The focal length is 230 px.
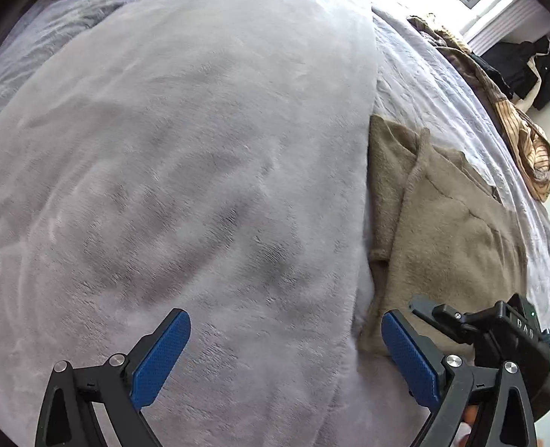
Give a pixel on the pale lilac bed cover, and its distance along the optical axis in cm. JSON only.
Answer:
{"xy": [427, 98], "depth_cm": 30.5}

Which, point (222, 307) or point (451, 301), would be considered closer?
point (222, 307)

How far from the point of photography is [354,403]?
0.132 metres

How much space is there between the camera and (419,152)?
236 mm

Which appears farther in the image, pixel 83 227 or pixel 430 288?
pixel 430 288

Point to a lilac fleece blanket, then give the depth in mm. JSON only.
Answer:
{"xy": [177, 182], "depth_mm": 154}

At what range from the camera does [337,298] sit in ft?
0.522

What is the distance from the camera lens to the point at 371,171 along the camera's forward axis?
203 mm

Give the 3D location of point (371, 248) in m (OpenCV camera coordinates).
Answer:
(0.081, 0.021, 0.183)

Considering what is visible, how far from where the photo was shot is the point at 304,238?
0.167 metres

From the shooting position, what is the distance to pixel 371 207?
0.196m

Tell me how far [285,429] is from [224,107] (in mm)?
258

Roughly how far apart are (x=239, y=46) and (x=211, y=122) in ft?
0.433

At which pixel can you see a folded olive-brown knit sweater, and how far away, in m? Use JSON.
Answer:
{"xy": [450, 250], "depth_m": 0.202}

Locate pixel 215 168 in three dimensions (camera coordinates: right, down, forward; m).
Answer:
(-0.044, -0.041, 0.163)

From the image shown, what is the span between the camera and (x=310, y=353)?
0.140 m

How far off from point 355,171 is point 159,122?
0.173 m

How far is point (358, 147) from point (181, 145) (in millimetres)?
157

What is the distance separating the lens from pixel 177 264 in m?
0.140
